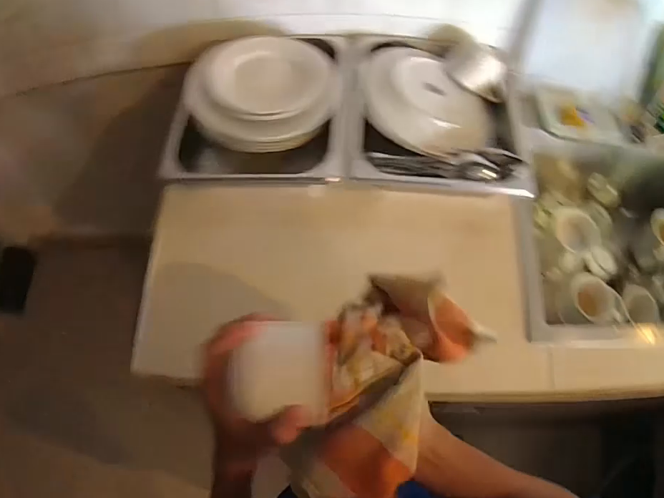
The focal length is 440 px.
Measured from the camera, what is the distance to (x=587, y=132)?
0.65m

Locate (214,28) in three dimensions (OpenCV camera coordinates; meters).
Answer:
(-0.214, -0.409, 0.720)

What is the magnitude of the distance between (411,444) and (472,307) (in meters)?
0.27

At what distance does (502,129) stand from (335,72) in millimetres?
293

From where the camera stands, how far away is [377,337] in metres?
0.33

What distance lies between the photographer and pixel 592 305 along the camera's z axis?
61.0 centimetres

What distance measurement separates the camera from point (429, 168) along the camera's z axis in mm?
599

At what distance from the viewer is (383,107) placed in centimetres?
62.7

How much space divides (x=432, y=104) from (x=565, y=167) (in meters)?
0.40

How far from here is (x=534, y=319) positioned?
552 millimetres

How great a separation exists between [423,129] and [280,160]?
234mm

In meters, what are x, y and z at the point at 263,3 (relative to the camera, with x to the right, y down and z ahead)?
(-0.115, -0.419, 0.658)

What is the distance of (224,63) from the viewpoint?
24.48 inches

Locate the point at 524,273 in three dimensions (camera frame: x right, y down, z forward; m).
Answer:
(0.264, 0.031, 0.564)

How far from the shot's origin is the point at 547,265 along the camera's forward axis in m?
0.67

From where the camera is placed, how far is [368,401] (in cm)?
30.0
